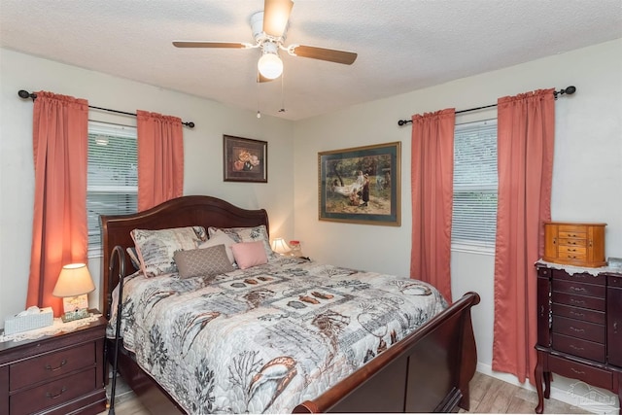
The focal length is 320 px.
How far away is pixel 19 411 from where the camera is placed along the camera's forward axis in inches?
79.6

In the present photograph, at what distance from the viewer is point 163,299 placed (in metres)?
2.14

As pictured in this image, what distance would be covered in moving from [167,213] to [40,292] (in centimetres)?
113

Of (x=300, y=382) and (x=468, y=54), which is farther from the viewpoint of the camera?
(x=468, y=54)

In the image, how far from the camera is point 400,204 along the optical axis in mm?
3426

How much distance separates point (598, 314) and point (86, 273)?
3632 mm

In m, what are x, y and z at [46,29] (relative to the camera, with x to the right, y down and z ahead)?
(-1.75, -1.18, 2.09)

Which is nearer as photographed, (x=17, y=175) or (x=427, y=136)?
(x=17, y=175)

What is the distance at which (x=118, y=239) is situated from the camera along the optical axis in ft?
9.15

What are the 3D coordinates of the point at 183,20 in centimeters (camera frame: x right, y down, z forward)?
(-80, -117, 197)

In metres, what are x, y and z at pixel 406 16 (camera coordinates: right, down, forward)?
(0.59, -1.17, 1.93)

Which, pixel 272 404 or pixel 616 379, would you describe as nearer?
pixel 272 404

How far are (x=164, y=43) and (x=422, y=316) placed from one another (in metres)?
2.59

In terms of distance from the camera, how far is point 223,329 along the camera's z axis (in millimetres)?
1632

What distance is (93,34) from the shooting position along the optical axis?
2.15 m

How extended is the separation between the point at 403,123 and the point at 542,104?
1.20m

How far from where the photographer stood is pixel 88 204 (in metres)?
2.79

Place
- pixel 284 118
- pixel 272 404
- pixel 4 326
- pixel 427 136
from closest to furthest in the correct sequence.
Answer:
pixel 272 404 < pixel 4 326 < pixel 427 136 < pixel 284 118

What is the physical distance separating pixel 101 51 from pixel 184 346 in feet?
7.37

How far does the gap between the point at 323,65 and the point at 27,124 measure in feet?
7.80

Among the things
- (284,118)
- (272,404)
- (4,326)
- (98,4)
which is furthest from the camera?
(284,118)

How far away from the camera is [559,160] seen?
248 cm

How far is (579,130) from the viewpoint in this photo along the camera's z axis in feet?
7.84
